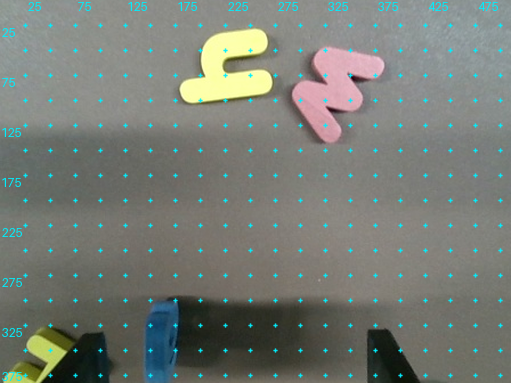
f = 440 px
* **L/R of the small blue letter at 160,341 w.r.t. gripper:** Left
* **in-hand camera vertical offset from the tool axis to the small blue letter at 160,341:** 0.2 cm down
